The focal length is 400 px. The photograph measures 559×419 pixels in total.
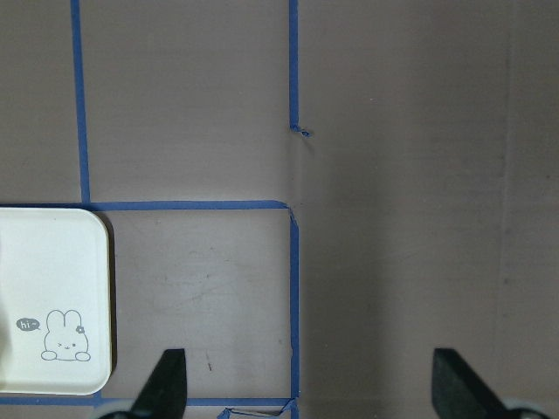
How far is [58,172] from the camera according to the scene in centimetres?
46.5

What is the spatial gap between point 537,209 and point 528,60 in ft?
0.545

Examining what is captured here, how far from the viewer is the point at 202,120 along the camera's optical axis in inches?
17.97

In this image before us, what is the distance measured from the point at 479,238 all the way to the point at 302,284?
0.211 metres

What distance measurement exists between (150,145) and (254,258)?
0.576 ft

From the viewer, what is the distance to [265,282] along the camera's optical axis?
1.557 feet

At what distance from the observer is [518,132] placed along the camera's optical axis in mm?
454

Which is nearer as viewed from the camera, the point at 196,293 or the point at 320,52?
the point at 320,52

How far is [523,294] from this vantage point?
47.3 centimetres

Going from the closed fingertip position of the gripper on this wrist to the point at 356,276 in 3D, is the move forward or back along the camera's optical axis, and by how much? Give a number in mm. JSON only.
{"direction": "forward", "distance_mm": 312}

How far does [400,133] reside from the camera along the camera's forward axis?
0.455 metres

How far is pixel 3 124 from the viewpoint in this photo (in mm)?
460

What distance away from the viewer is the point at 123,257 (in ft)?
1.555

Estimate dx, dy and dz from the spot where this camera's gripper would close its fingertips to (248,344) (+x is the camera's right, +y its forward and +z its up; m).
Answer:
(-0.052, 0.322, -0.101)

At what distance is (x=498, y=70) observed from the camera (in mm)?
447

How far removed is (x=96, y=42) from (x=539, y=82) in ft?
1.619

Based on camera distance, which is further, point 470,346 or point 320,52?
point 470,346

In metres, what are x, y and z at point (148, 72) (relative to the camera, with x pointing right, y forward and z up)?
(-0.149, 0.452, 0.154)

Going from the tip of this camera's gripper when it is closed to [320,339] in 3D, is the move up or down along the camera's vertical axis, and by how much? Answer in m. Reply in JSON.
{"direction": "down", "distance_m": 0.094}

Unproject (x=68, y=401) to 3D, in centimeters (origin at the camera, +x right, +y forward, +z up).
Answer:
(-26.1, 49.3, -23.2)

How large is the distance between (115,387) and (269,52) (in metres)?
0.434

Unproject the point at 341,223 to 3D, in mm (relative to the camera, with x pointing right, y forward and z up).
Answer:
(68, 466, -15)

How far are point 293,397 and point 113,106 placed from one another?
40.1 centimetres

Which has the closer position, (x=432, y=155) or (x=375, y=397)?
(x=432, y=155)

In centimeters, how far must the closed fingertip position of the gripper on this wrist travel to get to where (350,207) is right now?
31.7
